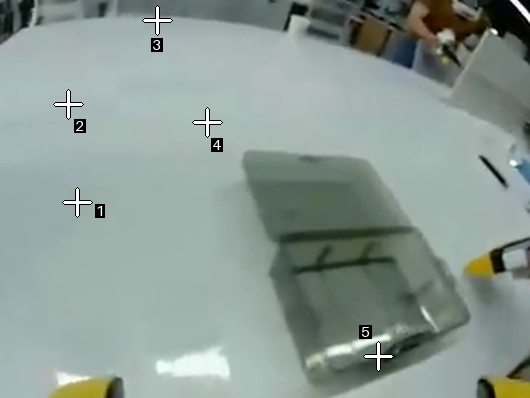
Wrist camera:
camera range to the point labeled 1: 281 mm
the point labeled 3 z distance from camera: 871 mm
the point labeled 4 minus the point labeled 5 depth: 237 mm
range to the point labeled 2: 407 mm
